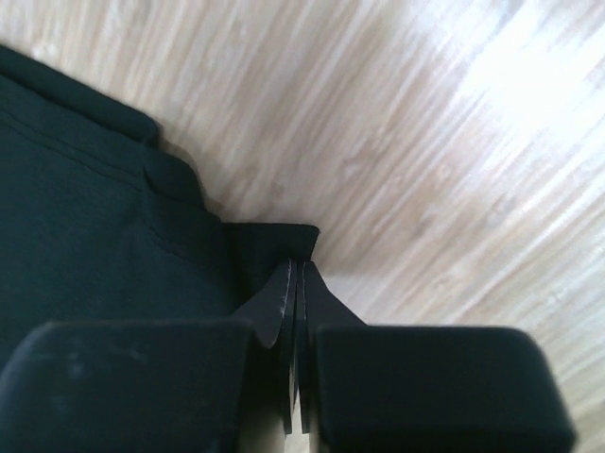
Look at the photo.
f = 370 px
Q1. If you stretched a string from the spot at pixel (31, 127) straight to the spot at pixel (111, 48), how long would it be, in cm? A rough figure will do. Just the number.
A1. 5

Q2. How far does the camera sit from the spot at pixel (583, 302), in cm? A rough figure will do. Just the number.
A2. 14

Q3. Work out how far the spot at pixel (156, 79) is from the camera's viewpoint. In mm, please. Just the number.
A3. 136

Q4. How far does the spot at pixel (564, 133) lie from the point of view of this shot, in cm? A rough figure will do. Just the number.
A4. 12

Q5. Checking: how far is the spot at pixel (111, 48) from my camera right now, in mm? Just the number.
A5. 135

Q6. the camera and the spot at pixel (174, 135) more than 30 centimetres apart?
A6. No.

